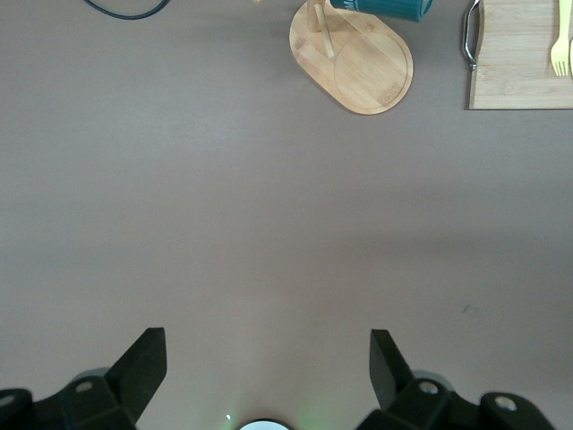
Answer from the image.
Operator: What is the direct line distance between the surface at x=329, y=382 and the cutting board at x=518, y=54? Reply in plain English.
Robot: Around 26.0 inches.
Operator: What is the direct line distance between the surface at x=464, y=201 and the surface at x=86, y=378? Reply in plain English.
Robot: Around 24.6 inches.
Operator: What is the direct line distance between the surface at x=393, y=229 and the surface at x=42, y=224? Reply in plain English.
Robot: Around 25.6 inches.
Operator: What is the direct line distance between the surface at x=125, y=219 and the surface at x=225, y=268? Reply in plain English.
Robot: Around 8.0 inches.
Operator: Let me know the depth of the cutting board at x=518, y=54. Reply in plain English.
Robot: Somewhere near 21.3 inches.
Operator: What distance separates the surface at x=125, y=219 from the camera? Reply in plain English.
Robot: The depth is 25.1 inches.
